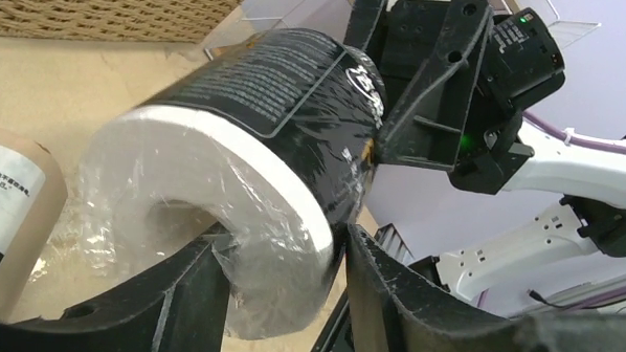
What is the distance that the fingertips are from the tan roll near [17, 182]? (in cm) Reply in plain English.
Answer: Straight-line range from the fingertips to the tan roll near [17, 182]: 18.1 cm.
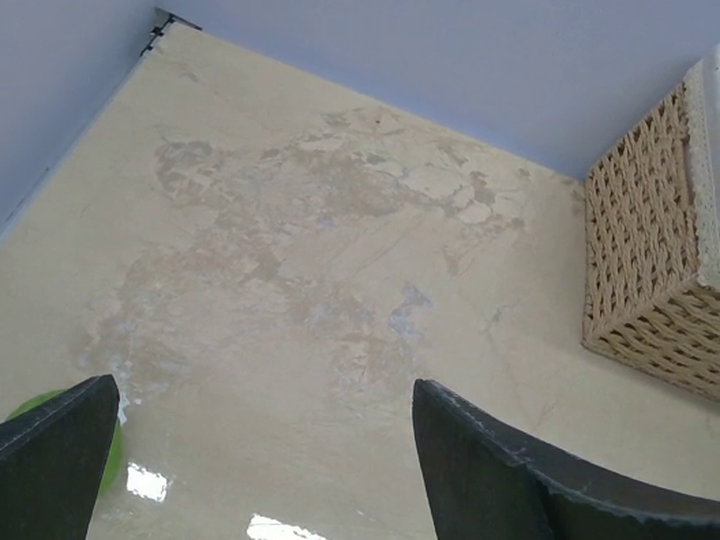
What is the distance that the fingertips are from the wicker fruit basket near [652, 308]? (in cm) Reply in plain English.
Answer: Straight-line range from the fingertips to the wicker fruit basket near [652, 308]: 42.1 cm.
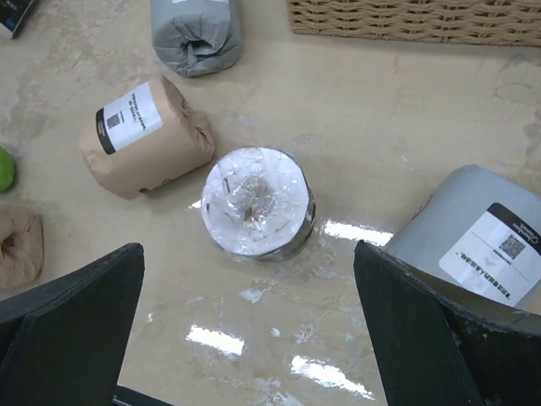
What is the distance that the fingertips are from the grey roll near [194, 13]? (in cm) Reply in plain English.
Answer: Straight-line range from the fingertips to the grey roll near [194, 13]: 33.2 cm.
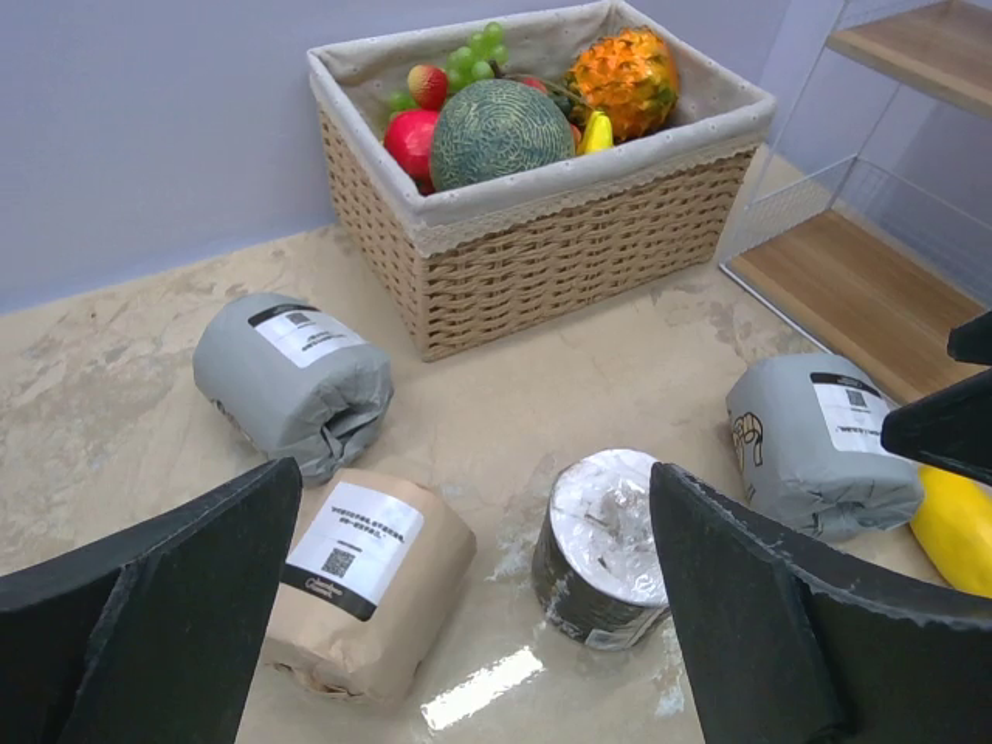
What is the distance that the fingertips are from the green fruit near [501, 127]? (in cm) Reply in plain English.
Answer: Straight-line range from the fingertips to the green fruit near [501, 127]: 36.8 cm.
